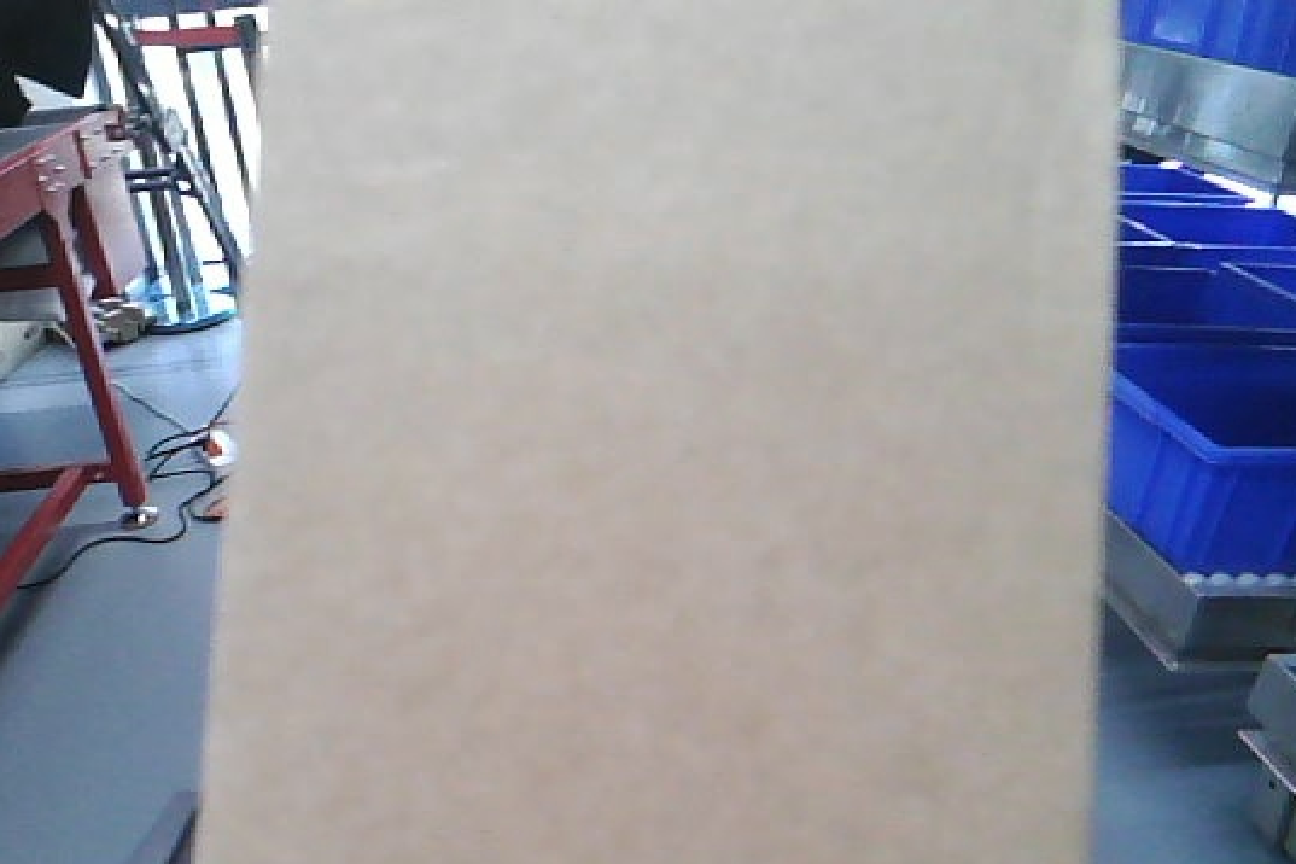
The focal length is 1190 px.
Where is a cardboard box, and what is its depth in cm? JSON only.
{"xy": [652, 604], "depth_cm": 7.3}
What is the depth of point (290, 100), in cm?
7.6
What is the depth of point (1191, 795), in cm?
145.7
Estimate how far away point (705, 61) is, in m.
0.07
